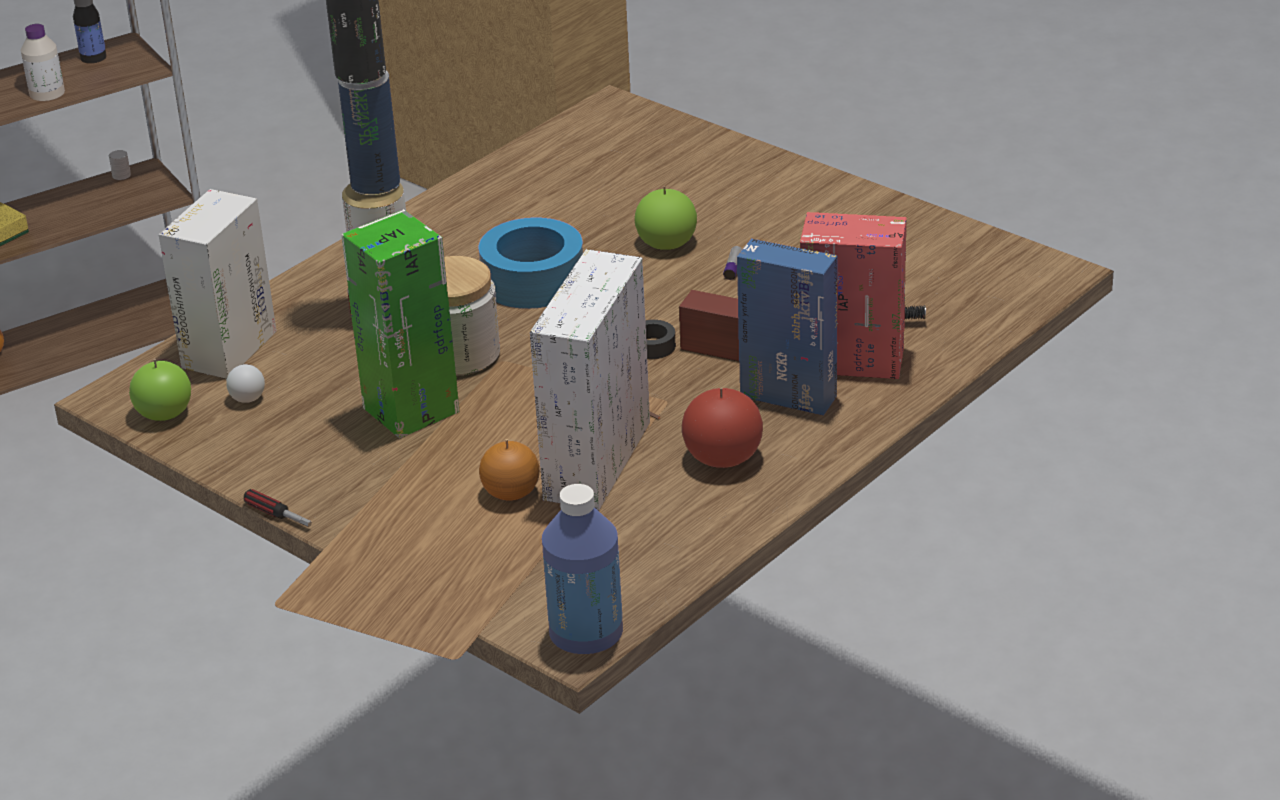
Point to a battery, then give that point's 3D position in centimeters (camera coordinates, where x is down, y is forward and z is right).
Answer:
(731,263), at (-15.2, 282.2, 10.2)

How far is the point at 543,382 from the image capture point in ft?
7.921

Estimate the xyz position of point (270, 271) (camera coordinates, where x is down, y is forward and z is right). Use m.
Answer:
(-0.228, 4.512, -0.657)

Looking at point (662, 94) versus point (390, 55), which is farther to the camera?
point (662, 94)

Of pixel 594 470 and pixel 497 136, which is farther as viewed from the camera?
pixel 497 136

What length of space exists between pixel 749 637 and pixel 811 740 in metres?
0.233

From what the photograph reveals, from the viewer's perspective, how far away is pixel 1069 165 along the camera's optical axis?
470.5 centimetres

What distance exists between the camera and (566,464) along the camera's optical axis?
8.078 ft

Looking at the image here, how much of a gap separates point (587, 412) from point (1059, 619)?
141.5 cm

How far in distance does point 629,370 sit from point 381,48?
42.9 cm

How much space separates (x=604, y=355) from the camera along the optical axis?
242.1cm

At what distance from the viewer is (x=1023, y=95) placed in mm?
4936

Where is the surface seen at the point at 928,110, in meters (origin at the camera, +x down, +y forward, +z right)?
(-0.559, 4.902, 0.557)

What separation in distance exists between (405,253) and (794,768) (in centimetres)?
119.8

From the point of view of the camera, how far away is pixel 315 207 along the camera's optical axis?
4.692m

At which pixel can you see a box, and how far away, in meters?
[591, 375], 2.393 meters

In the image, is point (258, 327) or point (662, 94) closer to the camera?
point (258, 327)

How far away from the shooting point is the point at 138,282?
4500mm

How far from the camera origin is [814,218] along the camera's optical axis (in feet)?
8.555
